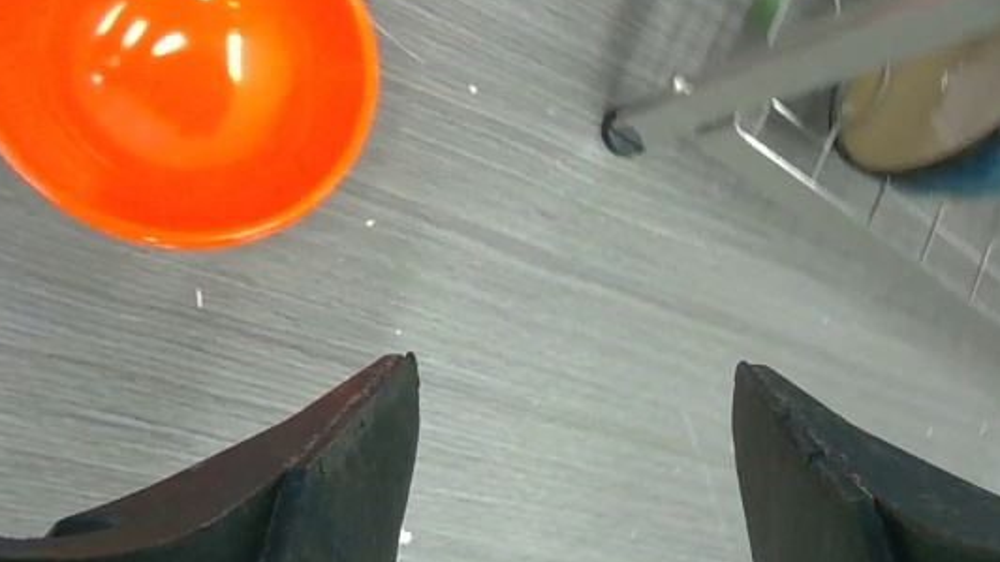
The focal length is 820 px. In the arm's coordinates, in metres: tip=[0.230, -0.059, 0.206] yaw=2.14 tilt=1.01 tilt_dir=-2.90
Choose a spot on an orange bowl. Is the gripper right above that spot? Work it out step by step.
Orange bowl: at (162, 23)
Spot straight below the gripper: (360, 351)
Gap right in the picture ≈ -0.072 m
Gap up in the picture ≈ 0.106 m
Picture right, in the arm's axes = (cos(yaw), sin(yaw)) = (cos(2.14), sin(2.14)) = (-0.539, 0.842)
Picture up, in the arm's axes = (-sin(yaw), cos(yaw)) = (-0.842, -0.539)
Move = gap right · picture right + gap up · picture up = -0.072 · (-0.539, 0.842) + 0.106 · (-0.842, -0.539) = (-0.050, -0.118) m
Goal = tip + move = (0.230, -0.059) + (-0.050, -0.118) = (0.180, -0.177) m
Length of the move = √((-0.050)² + (-0.118)²) = 0.128 m
Lined up (within 0.02 m)? 0.128 ≥ 0.02, so no
